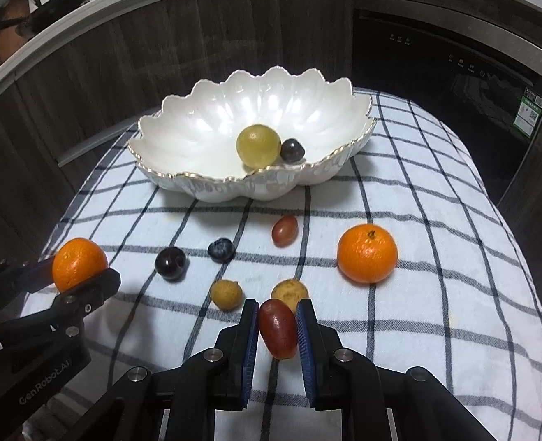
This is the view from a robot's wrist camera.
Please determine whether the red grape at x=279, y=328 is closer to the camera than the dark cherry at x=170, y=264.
yes
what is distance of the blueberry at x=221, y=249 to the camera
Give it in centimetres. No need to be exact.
20 centimetres
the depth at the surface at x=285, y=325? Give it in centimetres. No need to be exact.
10 centimetres
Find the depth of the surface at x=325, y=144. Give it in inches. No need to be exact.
12 inches
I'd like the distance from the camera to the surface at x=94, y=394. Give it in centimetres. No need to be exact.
13 centimetres
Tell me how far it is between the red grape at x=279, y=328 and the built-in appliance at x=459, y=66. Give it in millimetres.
579 millimetres
